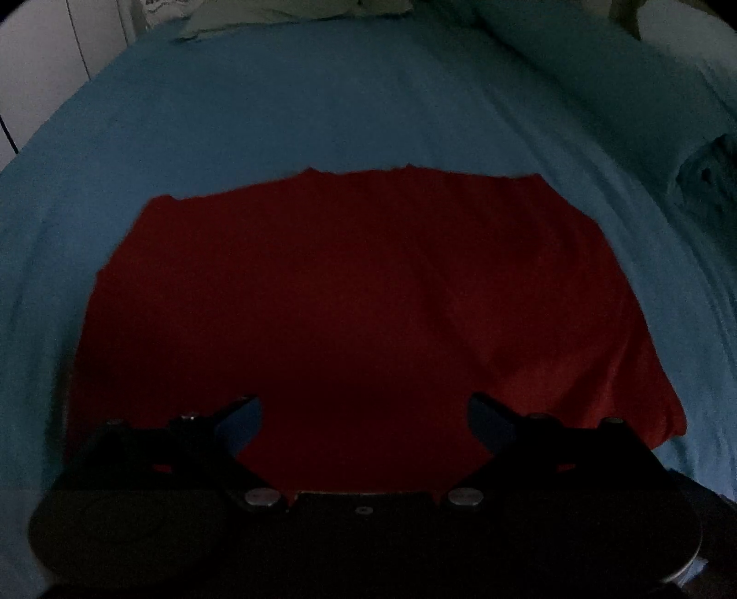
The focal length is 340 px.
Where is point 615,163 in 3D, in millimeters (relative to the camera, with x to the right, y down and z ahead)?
(377, -246, 389)

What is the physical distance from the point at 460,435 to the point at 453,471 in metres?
0.025

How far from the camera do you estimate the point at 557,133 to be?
16.18 inches

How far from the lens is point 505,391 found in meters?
0.228

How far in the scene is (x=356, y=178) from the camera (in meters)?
0.319

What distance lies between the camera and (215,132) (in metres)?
0.365

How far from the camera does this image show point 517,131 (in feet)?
1.303

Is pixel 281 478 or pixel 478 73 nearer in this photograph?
pixel 281 478

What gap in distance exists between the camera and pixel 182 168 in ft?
1.079

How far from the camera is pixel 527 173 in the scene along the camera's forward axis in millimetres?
348

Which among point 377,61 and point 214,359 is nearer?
point 214,359

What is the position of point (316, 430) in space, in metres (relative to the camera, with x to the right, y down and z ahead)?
(-0.034, 0.067, 0.208)

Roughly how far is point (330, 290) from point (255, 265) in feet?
0.217

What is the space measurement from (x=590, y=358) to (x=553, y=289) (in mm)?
68

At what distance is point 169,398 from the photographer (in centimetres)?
20.9

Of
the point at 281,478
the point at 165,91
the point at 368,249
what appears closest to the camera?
the point at 281,478

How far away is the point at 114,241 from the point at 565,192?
50.2 centimetres

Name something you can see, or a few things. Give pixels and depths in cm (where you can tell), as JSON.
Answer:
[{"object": "flat dark-red ribbed cloth garment", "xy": [359, 295], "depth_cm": 25.2}, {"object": "smooth blue bedsheet", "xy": [322, 101], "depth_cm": 40.3}, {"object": "pale pillow", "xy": [295, 11]}]
